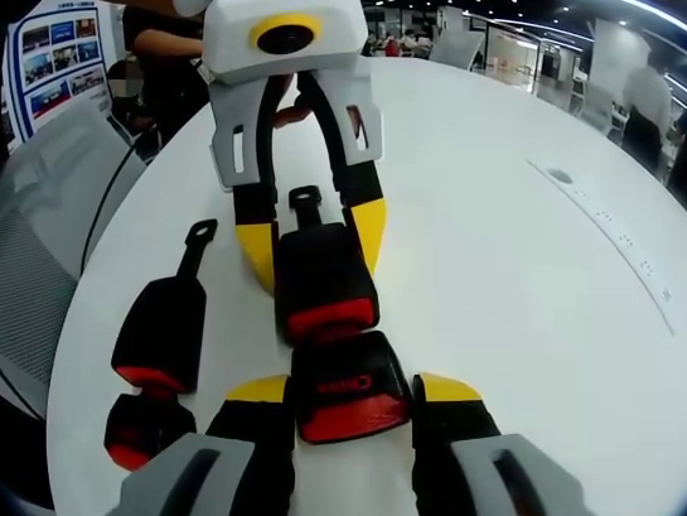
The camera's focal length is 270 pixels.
Query: which is deeper point 488,381 or point 458,268
Result: Point 458,268.
Query: Quick one: depth of point 425,213?
Result: 223 millimetres.
Query: depth of point 463,206 relative to point 242,130, how much more
Result: 101 millimetres.
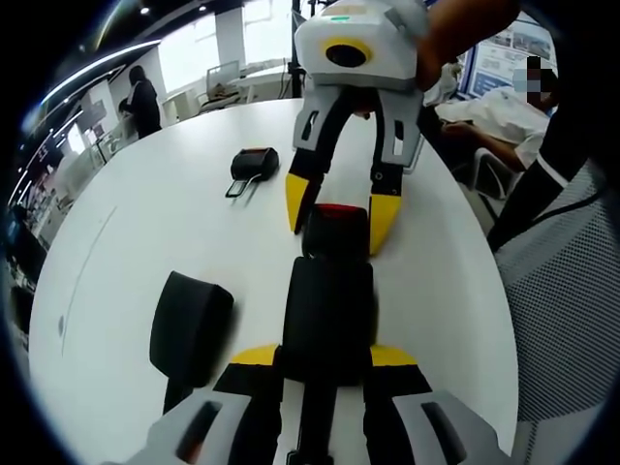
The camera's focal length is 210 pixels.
Query: which is deeper point 187,270 or point 286,119
Result: Point 286,119.
Query: Quick one: depth of point 177,386?
Result: 89 millimetres.
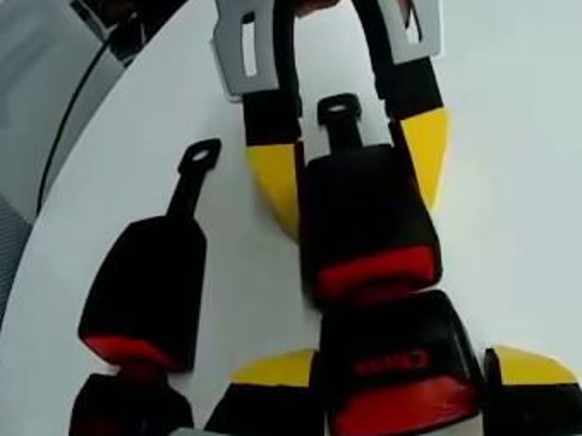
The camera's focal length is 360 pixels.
Query: which is deeper point 112,78 or point 289,376
Result: Point 112,78.
Query: Quick one: depth of point 560,153?
Result: 167 millimetres.
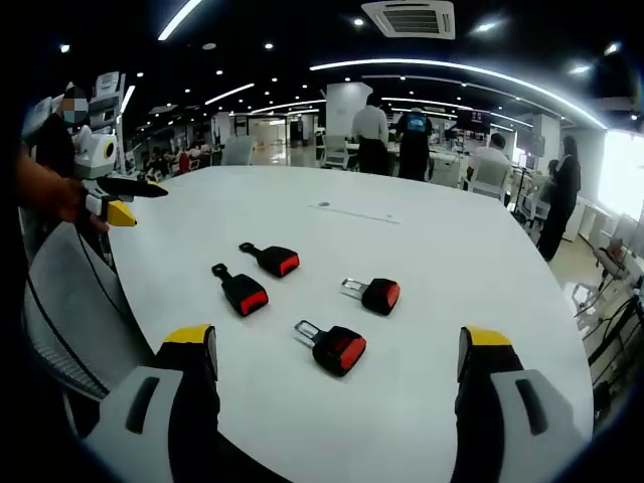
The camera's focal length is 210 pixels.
Query: which is deeper point 217,342 or point 220,275
Result: Point 220,275.
Query: Quick one: depth of point 158,143?
Result: 4482 millimetres.
